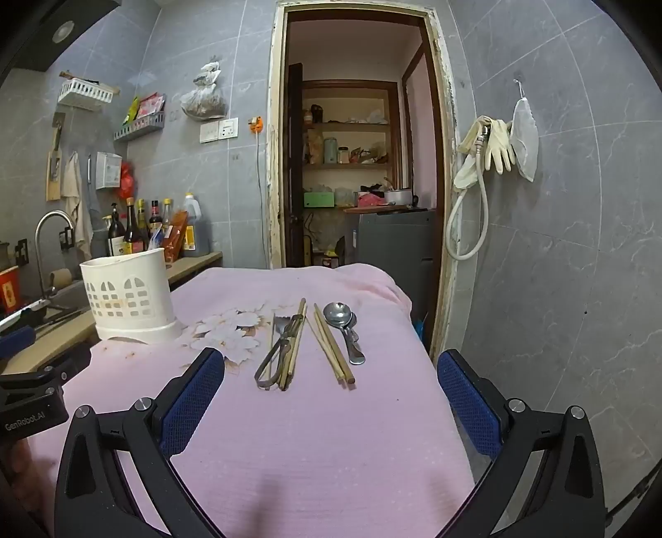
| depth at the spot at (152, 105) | 0.720 m |
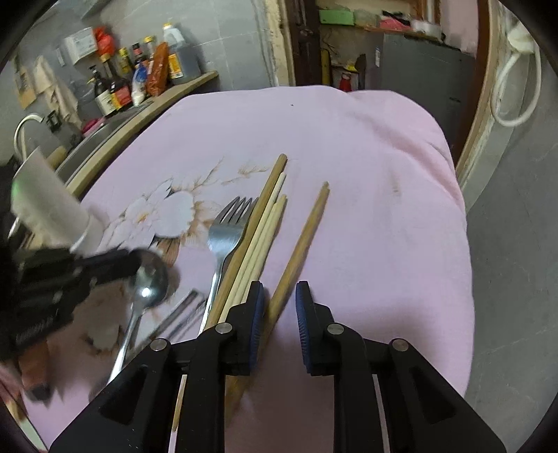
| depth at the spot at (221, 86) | 0.623 m |
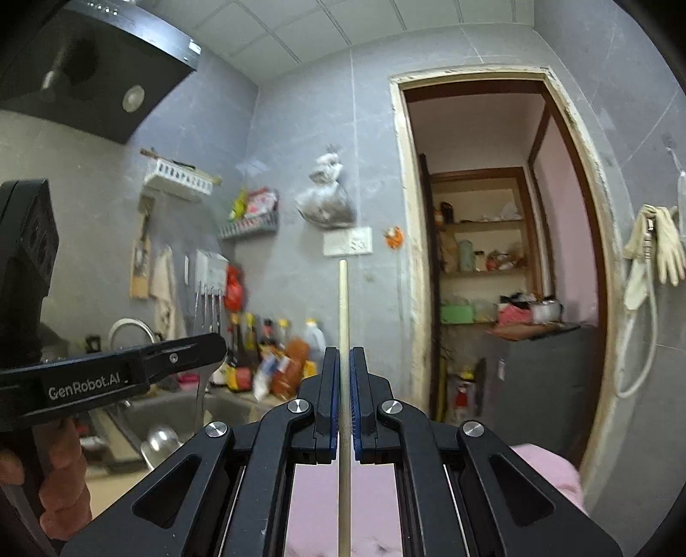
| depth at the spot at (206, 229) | 0.955 m |
